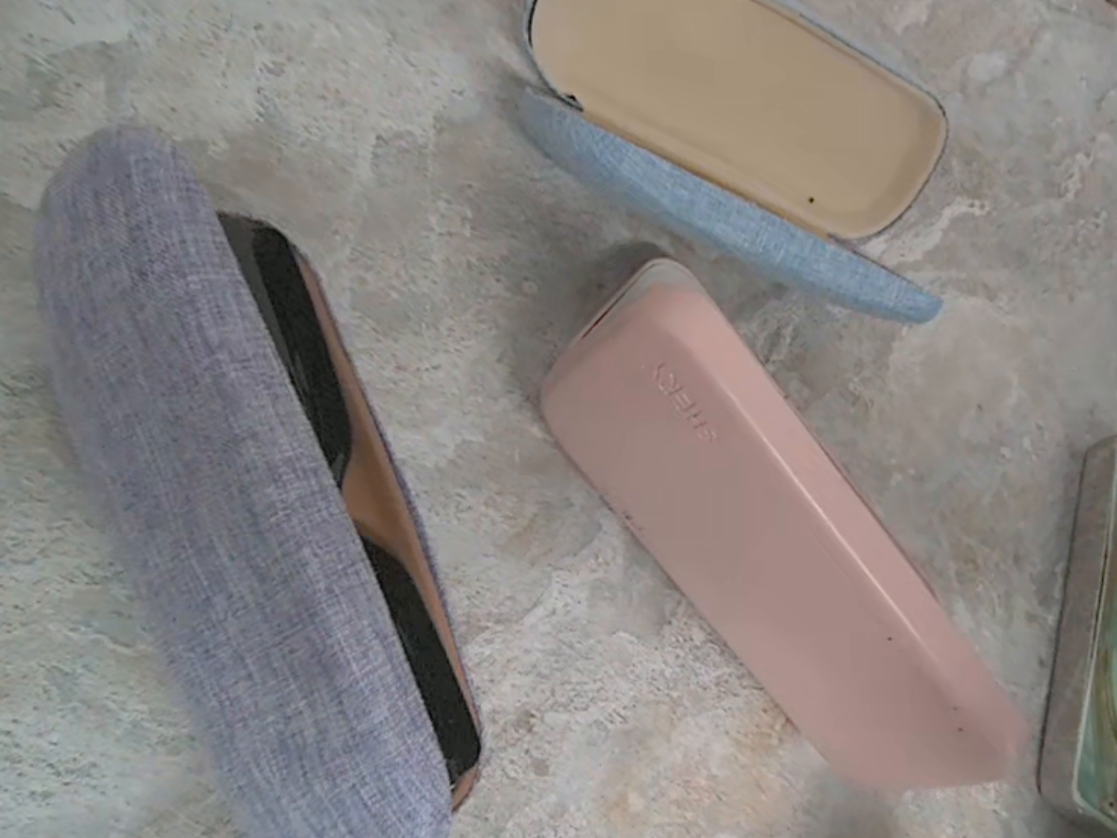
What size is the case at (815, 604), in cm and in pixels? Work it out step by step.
Real span ≈ 17.3 cm
Edge pixels: (595, 319), (954, 784)
Span in the image = √((954 - 595)² + (784 - 319)²) = 587 px
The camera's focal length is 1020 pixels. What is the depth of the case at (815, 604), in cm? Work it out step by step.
Depth = focal length × real span / span in the image = 1020 × 17.3 / 587 = 30.1 cm
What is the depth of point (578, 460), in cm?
31.1
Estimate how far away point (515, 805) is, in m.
0.287
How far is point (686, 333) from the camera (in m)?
0.262
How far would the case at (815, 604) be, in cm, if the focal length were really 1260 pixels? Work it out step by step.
Depth = focal length × real span / span in the image = 1260 × 17.3 / 587 = 37.1 cm
